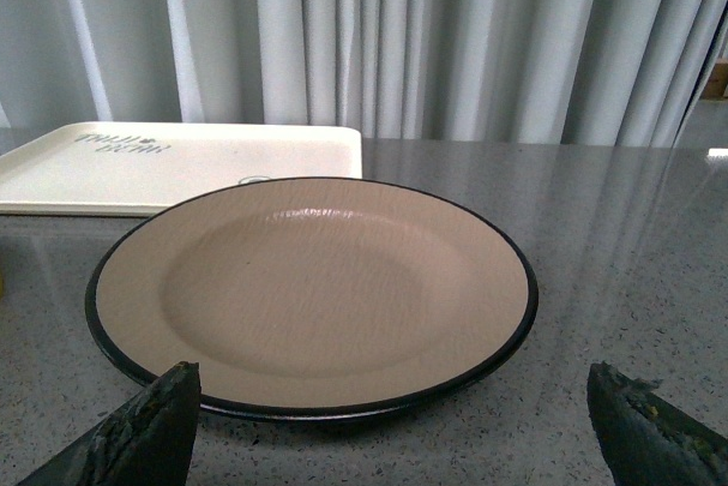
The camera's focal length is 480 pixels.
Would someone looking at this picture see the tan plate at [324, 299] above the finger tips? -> Yes.
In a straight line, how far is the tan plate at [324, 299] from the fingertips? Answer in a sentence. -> The separation between the fingertips and the tan plate at [324, 299] measures 16.9 cm.
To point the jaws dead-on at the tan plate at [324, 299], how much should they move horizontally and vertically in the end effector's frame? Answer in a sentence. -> The sideways and vertical offset from the gripper's axis to the tan plate at [324, 299] is 2.0 cm left and 7.9 cm down.
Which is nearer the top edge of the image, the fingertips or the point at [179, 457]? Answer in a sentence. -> The fingertips are closer to the top edge than the point at [179, 457].
